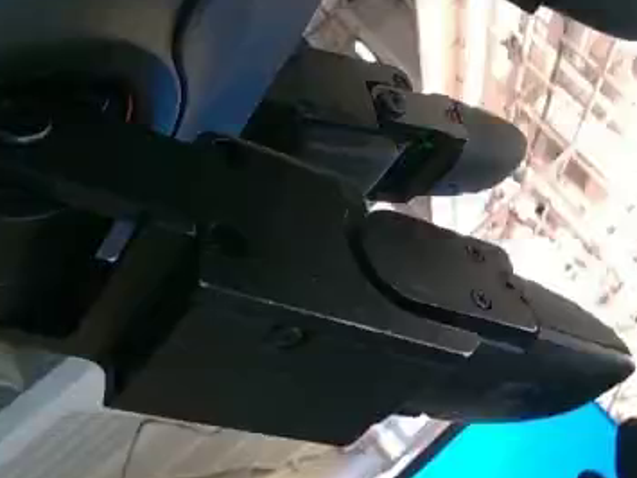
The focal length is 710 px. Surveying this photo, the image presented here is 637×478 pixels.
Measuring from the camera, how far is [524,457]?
111.0 centimetres

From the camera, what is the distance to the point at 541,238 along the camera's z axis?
4.578 metres

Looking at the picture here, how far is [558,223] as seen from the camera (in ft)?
15.045

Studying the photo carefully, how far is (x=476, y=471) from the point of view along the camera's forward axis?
110.6 cm
